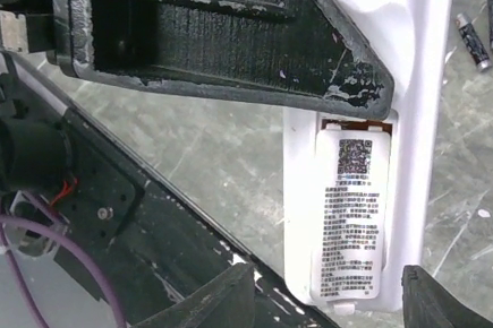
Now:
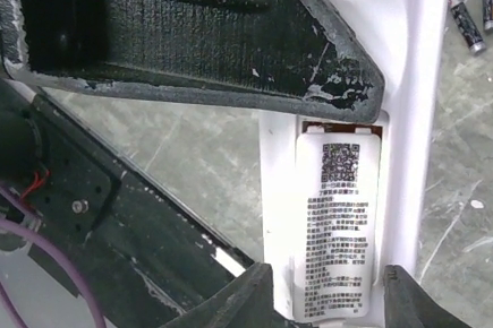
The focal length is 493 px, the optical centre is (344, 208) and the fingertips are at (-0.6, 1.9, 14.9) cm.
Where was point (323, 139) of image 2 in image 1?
[340, 135]
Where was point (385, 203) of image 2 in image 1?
[394, 195]
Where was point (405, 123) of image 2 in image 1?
[412, 123]
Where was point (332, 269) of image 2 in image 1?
[346, 254]
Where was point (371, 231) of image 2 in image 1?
[381, 219]
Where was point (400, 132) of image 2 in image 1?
[408, 131]
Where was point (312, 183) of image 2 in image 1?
[329, 174]
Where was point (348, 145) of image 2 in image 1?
[362, 141]
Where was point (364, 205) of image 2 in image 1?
[375, 195]
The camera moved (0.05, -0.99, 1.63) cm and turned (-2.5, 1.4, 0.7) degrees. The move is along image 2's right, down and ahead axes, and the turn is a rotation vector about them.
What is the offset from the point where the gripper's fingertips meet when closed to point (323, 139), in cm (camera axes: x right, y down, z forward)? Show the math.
In image 1: (340, 135)
Lens distortion: small
Without the rotation = (340, 135) rotated by (2.5, -1.4, -0.7) degrees = (327, 113)
Shift in y = 113 - 139 = -26 px
Pixels from centre = 113 - 208 = -95 px
Depth = (focal length * move down - pixels from centre * move ahead) / shift = (493 * (-0.99) - (-95) * 1.63) / (-26) = (-488.07 - (-154.85)) / (-26) = -333.22 / (-26) = 12.8 cm
Right of the camera = (x - centre x) * depth / focal length = (323 - 344) * 12.8 / 493 = -0.5 cm
Down from the camera = (y - centre y) * depth / focal length = (139 - 208) * 12.8 / 493 = -1.8 cm
Offset = (right, down, depth) - fingertips = (-0.5, -1.8, 12.8) - (-0.6, 1.9, 14.9) = (0.1, -3.7, -2.1) cm
Would closing now pinch that exact spot? no
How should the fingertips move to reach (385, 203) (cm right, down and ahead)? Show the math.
In image 1: (394, 195)
Lens distortion: small
Without the rotation = (394, 195) rotated by (2.5, -1.4, -0.7) degrees = (382, 173)
Shift in y = 173 - 203 = -30 px
Pixels from centre = 173 - 208 = -35 px
Depth = (focal length * move down - pixels from centre * move ahead) / shift = (493 * (-0.99) - (-35) * 1.63) / (-30) = (-488.07 - (-57.05)) / (-30) = -431.02 / (-30) = 14.4 cm
Right of the camera = (x - centre x) * depth / focal length = (385 - 344) * 14.4 / 493 = 1.2 cm
Down from the camera = (y - centre y) * depth / focal length = (203 - 208) * 14.4 / 493 = -0.1 cm
Offset = (right, down, depth) - fingertips = (1.2, -0.1, 14.4) - (-0.6, 1.9, 14.9) = (1.8, -2.0, -0.5) cm
Would closing now pinch that exact spot? maybe
